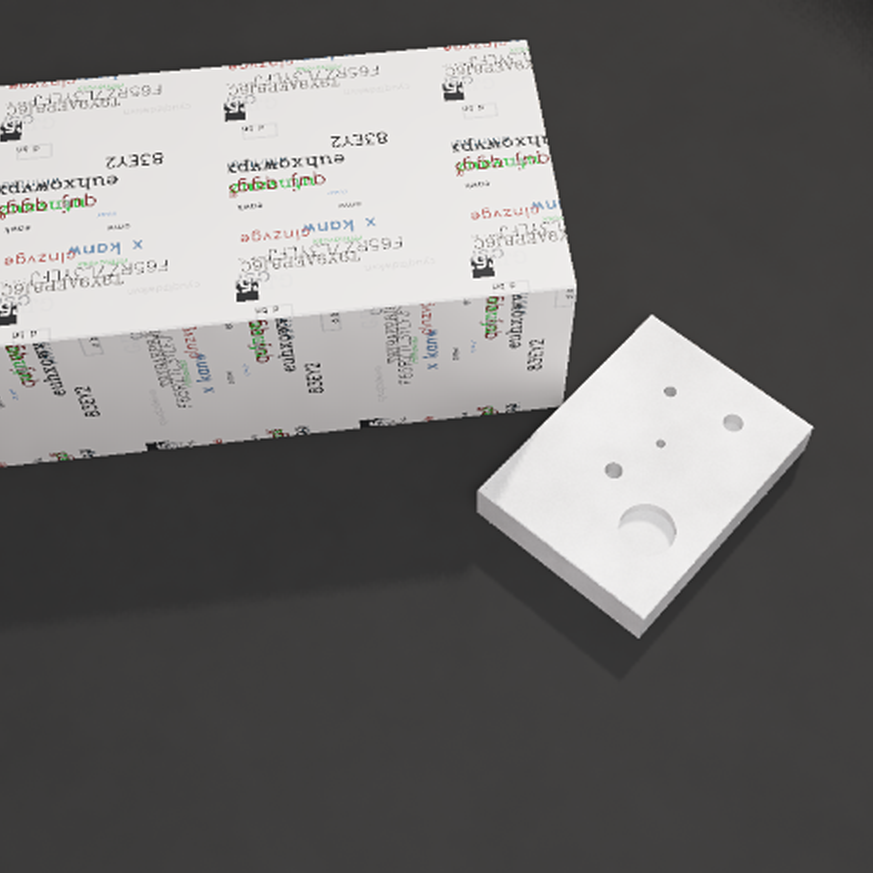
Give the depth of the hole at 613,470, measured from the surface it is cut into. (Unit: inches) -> 0.3
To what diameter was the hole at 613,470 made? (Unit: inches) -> 0.3
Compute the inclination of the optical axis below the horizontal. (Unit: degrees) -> 60
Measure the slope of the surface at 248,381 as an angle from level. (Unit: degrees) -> 90
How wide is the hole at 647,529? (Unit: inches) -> 0.9
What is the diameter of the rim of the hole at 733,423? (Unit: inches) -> 0.3
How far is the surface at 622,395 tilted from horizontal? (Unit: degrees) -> 0
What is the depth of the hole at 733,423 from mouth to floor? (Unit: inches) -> 0.3
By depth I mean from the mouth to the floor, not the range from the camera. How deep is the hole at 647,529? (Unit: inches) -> 0.2
